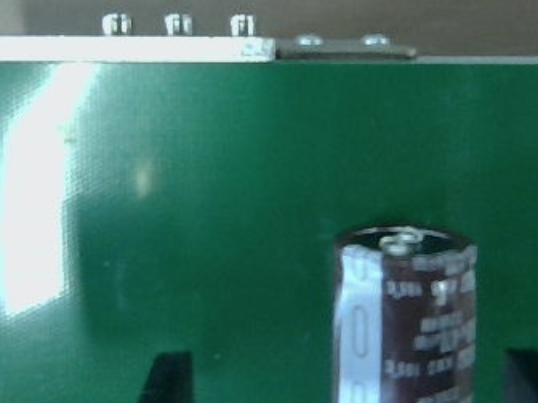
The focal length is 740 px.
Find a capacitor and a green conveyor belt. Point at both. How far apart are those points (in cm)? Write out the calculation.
Capacitor: at (405, 360), depth ≈ 15.4 cm
Green conveyor belt: at (170, 213), depth ≈ 16.7 cm
Offset across the image ≈ 5.9 cm
Depth offset = 16.7 − 15.4 = 1.3 cm
Total distance = √(offset across the image² + depth offset²) = √(5.9² + 1.3²) = 6.0 cm
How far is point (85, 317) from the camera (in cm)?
16.8
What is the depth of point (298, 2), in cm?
23.5
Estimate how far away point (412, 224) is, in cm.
17.3
